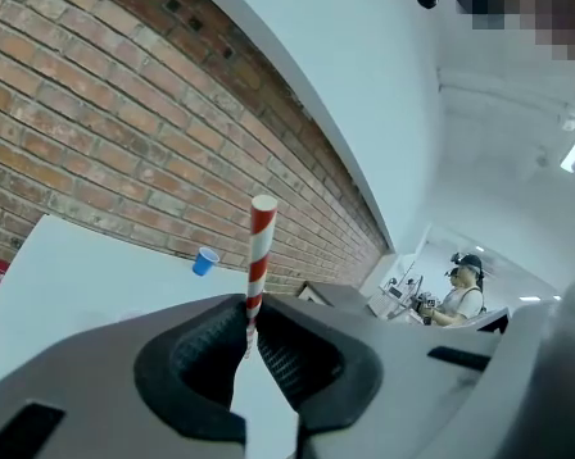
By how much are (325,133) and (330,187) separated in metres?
0.359

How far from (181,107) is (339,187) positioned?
36.83 inches

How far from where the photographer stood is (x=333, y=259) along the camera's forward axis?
1604 mm

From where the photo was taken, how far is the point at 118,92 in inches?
11.16

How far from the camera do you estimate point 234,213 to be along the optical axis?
71.0 cm

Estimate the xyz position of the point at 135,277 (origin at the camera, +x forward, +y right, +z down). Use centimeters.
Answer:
(40.4, -38.0, 13.7)

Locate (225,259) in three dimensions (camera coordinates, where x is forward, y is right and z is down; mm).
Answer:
(800, -261, 133)

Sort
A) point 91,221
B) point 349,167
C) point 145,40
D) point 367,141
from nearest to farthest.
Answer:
point 145,40 < point 91,221 < point 367,141 < point 349,167

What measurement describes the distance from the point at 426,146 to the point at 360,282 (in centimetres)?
192.6

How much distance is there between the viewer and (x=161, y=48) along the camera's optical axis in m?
0.288

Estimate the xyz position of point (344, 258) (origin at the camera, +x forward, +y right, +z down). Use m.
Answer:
(1.776, 0.516, 0.264)

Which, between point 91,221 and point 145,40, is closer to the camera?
point 145,40

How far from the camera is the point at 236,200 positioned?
69.0 centimetres

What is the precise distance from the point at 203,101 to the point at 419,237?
3454mm

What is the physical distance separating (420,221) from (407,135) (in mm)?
2251

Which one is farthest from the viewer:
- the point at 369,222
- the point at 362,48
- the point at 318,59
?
the point at 369,222

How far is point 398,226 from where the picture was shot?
2094 millimetres

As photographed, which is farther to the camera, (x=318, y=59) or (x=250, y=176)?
(x=250, y=176)

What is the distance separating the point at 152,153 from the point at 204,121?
0.585 ft

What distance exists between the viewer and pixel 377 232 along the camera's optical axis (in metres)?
2.146

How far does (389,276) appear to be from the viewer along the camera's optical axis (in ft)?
10.217

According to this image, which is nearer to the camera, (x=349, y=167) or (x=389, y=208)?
(x=349, y=167)

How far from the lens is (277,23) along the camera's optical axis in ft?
1.061
